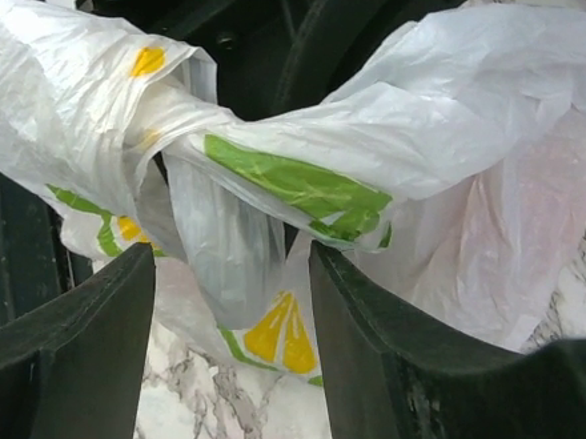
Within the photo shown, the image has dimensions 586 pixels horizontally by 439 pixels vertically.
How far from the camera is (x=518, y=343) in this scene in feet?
0.71

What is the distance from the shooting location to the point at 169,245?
6.06 inches

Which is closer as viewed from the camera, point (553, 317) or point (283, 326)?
point (283, 326)

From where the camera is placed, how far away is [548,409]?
38 mm

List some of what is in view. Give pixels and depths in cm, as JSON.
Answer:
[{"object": "bag", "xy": [221, 196], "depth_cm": 13.5}]

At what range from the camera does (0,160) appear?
0.15 metres

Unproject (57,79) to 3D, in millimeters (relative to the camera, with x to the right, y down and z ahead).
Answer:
(-55, -33, 116)

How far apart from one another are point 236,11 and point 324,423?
0.849ft

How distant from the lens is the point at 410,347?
0.254 ft

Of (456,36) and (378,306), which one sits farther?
(456,36)

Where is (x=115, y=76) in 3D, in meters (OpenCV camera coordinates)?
(-0.041, -0.033, 0.116)

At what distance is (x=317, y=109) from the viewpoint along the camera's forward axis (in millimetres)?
117

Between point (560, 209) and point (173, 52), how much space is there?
160mm

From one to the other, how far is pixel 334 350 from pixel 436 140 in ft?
0.17

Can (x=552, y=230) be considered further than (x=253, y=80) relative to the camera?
Yes

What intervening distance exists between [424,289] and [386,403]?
0.528 feet

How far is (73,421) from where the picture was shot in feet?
0.26

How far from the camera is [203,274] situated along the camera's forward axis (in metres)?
0.14
